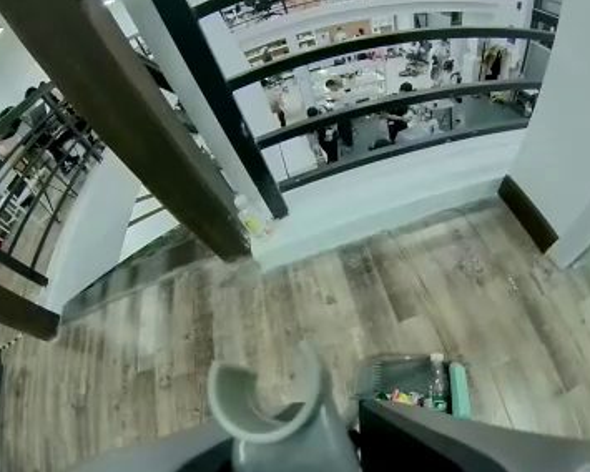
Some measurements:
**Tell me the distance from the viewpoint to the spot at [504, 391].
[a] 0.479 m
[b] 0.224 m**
a

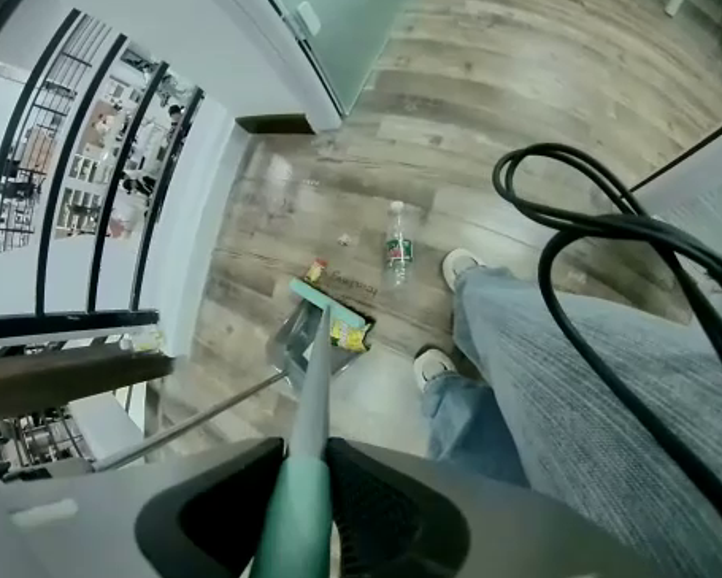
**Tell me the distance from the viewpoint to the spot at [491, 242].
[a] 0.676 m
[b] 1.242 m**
a

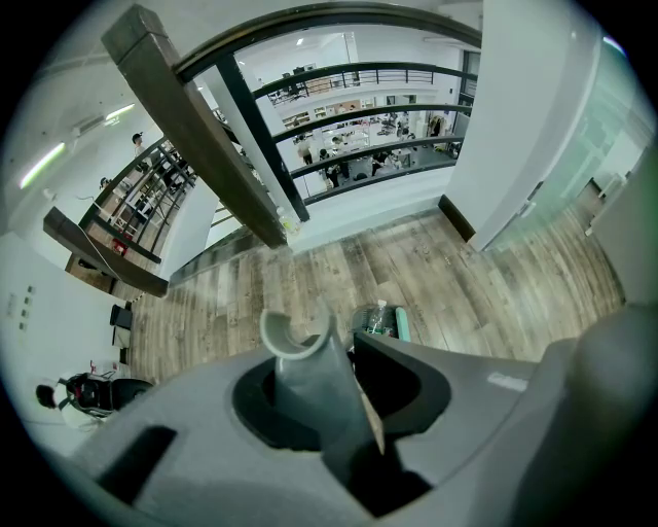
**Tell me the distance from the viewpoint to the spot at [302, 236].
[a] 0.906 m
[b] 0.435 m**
a

